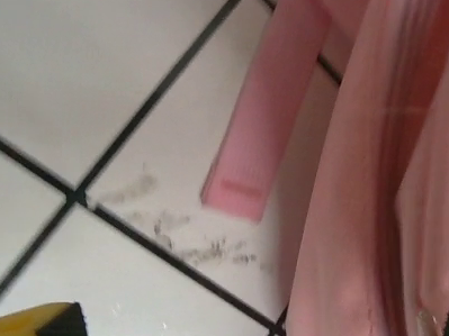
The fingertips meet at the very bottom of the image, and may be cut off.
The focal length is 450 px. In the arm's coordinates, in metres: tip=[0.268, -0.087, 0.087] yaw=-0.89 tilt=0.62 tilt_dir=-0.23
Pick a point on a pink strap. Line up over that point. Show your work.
Pink strap: pixel (239, 184)
Spot straight below the gripper: (157, 242)
Gap right in the picture ≈ 0.032 m
Gap up in the picture ≈ 0.019 m
Picture right, in the arm's axes = (cos(yaw), sin(yaw)) = (cos(-0.89), sin(-0.89)) = (0.629, -0.777)
Picture up, in the arm's axes = (-sin(yaw), cos(yaw)) = (0.777, 0.629)
Move = gap right × picture right + gap up × picture up = 0.032 × (0.629, -0.777) + 0.019 × (0.777, 0.629) = (0.035, -0.013) m
Target = tip + move = (0.268, -0.087) + (0.035, -0.013) = (0.303, -0.100) m
Length of the move = √(0.035² + (-0.013)²) = 0.037 m
Lined up before the move (within 0.02 m)? 0.037 ≥ 0.02, so no
